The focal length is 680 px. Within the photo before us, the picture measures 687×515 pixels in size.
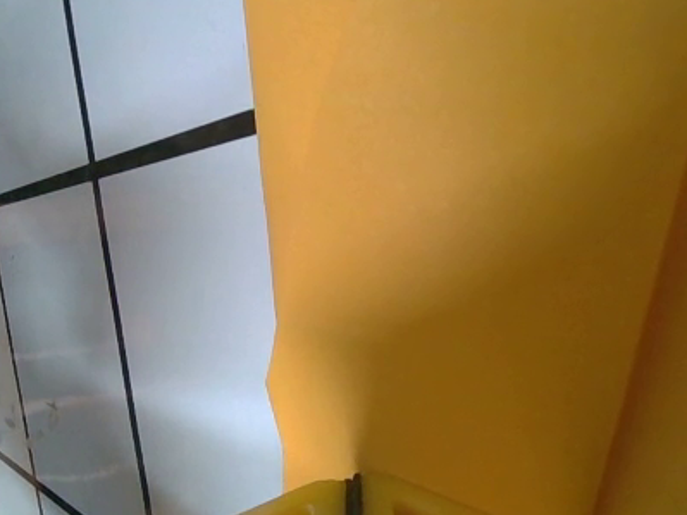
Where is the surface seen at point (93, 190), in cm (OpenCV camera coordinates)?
(-5.8, -1.6, 15.9)

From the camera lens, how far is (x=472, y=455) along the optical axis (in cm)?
7.7

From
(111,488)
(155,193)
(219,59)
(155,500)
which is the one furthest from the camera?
(111,488)

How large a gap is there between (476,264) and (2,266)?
203mm

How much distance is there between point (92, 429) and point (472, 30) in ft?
0.526

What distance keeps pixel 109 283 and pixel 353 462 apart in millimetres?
91

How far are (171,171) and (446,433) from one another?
0.076 metres

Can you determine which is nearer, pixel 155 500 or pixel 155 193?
pixel 155 193

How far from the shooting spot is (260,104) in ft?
0.335

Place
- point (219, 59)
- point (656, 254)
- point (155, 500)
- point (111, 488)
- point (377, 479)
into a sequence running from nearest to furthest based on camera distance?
1. point (656, 254)
2. point (377, 479)
3. point (219, 59)
4. point (155, 500)
5. point (111, 488)

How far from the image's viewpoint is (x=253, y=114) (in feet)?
0.347

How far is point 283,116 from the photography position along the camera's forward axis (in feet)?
0.322

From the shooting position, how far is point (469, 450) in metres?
0.077

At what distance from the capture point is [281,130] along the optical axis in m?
0.099

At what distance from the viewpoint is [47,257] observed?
0.627ft

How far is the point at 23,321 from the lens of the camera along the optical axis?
8.69 inches

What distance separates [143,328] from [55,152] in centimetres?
5.7

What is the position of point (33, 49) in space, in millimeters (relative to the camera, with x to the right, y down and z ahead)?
(-80, -54, 175)

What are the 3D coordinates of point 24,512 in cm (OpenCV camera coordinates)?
(-12.3, 9.9, 26.0)

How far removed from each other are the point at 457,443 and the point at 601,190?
0.034 m

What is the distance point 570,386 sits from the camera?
0.067 m

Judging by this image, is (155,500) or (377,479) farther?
(155,500)

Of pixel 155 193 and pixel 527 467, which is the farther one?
pixel 155 193
